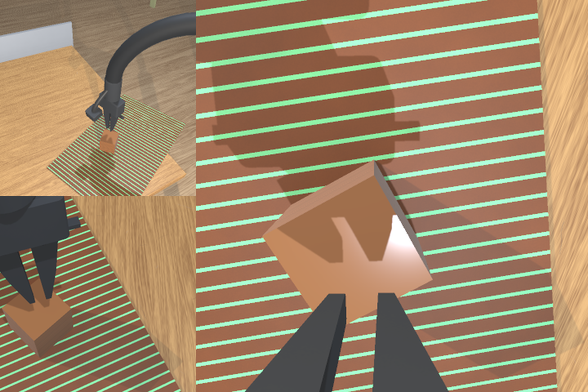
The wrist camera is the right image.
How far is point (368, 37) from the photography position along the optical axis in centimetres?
19.4

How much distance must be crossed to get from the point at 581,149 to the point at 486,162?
0.06 metres

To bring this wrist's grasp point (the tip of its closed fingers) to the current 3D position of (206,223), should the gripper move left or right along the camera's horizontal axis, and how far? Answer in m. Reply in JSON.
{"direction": "left", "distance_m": 0.100}

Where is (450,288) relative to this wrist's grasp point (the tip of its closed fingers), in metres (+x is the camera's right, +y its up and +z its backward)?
(0.049, -0.020, -0.100)

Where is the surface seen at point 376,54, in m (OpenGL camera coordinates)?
(-0.009, 0.079, -0.196)

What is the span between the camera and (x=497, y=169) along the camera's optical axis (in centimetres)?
21.4

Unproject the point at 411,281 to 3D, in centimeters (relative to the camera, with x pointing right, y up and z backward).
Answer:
(0.9, -4.0, -16.5)

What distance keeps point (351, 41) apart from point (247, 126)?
0.07 meters

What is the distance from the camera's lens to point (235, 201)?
0.21 meters

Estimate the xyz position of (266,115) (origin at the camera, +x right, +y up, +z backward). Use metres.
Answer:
(-0.071, 0.046, -0.200)

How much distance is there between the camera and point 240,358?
233 mm

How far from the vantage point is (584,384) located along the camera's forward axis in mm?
255

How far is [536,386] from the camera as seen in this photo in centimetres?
25.0

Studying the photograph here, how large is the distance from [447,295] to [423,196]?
2.73 inches

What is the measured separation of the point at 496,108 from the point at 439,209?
0.225ft

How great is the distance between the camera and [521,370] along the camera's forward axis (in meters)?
0.25

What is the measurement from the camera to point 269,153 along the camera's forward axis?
20.5 centimetres

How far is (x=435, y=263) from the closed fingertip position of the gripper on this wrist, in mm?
103

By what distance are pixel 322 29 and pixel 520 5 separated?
110 millimetres

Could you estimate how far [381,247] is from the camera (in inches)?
6.34

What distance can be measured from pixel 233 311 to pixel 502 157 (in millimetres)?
193
